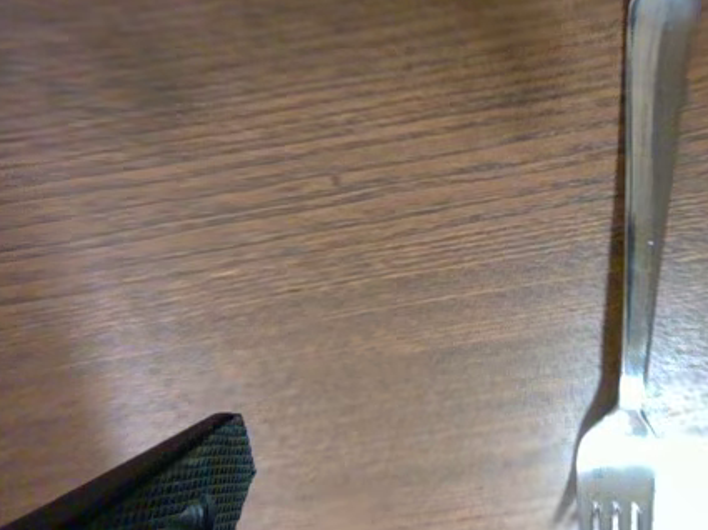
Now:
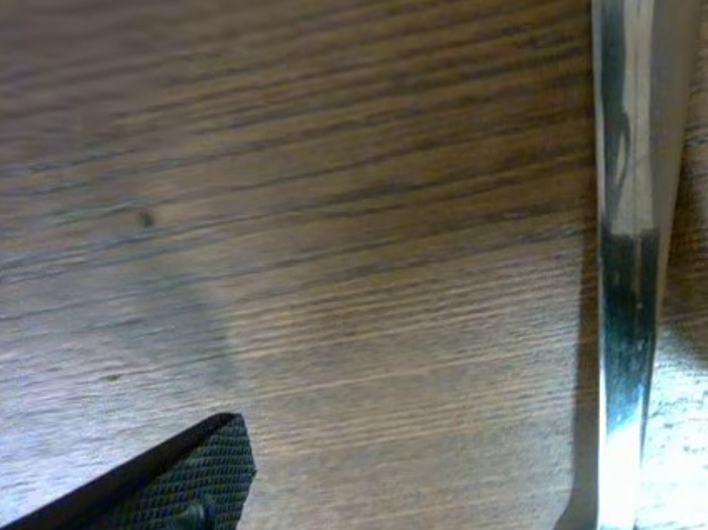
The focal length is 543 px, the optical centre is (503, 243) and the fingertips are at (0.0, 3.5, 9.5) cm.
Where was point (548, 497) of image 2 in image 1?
[583, 385]
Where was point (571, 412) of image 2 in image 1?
[601, 322]
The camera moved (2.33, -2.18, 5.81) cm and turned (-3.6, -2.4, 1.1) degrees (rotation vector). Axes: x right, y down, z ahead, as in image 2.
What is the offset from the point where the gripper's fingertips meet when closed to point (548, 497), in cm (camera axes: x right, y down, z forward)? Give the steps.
Same point in image 1: (583, 385)
Lens distortion: small
With the camera's turn undone = (583, 385) rotated by (3.6, 2.4, -1.1) degrees = (607, 348)
Shift in y = 348 - 497 = -149 px
Pixels from centre = 348 - 243 = 105 px
Depth = (focal length * move down - pixels from centre * move ahead) / shift = (543 * (-2.18) - 105 * 5.81) / (-149) = (-1183.74 - 610.05) / (-149) = -1793.79 / (-149) = 12.0 cm
Right of the camera = (x - centre x) * depth / focal length = (548 - 503) * 12.0 / 543 = 1.0 cm
Down from the camera = (y - centre y) * depth / focal length = (497 - 243) * 12.0 / 543 = 5.6 cm
Offset = (right, down, depth) - fingertips = (1.0, 5.6, 12.0) - (0.0, 3.5, 9.5) = (1.0, 2.1, 2.5) cm
Between the fingers? no
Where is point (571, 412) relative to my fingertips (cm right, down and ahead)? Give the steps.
Same point in image 1: (601, 322)
Lens distortion: small
With the camera's turn undone = (601, 322) rotated by (3.6, 2.4, -1.1) degrees = (625, 286)
Shift in y = 286 - 412 = -126 px
Pixels from centre = 286 - 243 = 43 px
Depth = (focal length * move down - pixels from centre * move ahead) / shift = (543 * (-2.18) - 43 * 5.81) / (-126) = (-1183.74 - 249.83) / (-126) = -1433.57 / (-126) = 11.4 cm
Right of the camera = (x - centre x) * depth / focal length = (571 - 503) * 11.4 / 543 = 1.4 cm
Down from the camera = (y - centre y) * depth / focal length = (412 - 243) * 11.4 / 543 = 3.5 cm
Offset = (right, down, depth) - fingertips = (1.4, 3.5, 11.4) - (0.0, 3.5, 9.5) = (1.4, 0.0, 1.9) cm
Between the fingers? no
